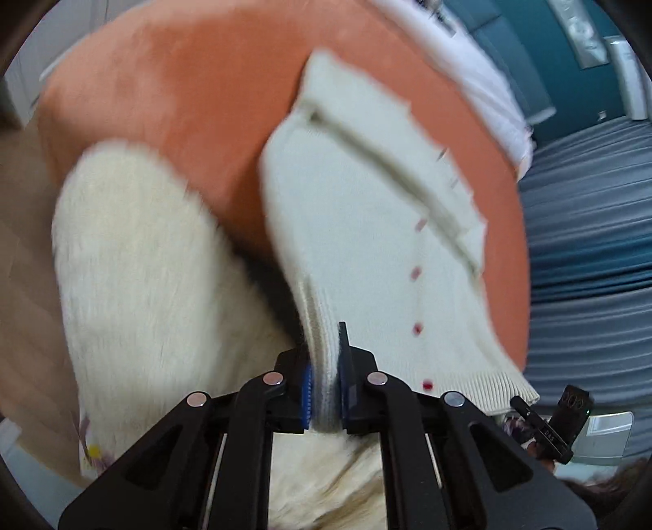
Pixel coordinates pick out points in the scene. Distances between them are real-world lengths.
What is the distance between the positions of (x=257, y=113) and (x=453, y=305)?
0.413 metres

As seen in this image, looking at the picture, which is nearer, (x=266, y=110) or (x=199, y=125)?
(x=199, y=125)

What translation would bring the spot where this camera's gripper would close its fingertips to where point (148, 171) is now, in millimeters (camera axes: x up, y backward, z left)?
(117, -34, 149)

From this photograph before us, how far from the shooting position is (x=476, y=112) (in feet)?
2.918

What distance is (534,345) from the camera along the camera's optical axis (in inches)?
42.47

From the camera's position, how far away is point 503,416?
265 millimetres

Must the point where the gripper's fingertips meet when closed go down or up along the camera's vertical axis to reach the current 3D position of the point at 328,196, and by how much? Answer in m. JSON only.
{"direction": "up", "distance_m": 0.111}

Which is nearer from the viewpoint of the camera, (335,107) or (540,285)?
(335,107)

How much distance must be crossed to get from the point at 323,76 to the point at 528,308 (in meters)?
1.348

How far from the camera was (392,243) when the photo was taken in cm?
31.6

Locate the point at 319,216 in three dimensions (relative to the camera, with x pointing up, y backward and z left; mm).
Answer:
(51, -248, 6)

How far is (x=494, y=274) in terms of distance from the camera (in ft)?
2.191

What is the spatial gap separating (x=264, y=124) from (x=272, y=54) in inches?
6.33

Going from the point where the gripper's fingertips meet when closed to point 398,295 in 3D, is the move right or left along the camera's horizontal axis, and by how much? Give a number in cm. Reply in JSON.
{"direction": "right", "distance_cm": 9.2}

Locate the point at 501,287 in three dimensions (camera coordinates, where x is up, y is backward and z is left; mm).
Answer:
(-67, -696, -591)

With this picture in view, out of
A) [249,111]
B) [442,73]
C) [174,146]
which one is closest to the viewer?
[174,146]

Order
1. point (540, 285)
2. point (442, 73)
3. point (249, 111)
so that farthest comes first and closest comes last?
point (540, 285), point (442, 73), point (249, 111)

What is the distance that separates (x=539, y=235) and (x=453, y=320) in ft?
6.010

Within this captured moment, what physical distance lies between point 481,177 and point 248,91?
829 millimetres

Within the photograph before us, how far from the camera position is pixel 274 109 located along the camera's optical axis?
0.267 meters

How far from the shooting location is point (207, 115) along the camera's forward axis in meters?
0.214

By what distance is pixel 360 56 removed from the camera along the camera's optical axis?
16.64 inches

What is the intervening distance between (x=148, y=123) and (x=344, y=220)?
23.9cm

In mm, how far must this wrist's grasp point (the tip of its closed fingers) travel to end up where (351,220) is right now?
173

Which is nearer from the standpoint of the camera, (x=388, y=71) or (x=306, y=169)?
(x=306, y=169)

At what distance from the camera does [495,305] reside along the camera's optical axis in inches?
25.34

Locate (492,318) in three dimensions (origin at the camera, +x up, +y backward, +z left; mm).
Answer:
(-150, -614, -492)
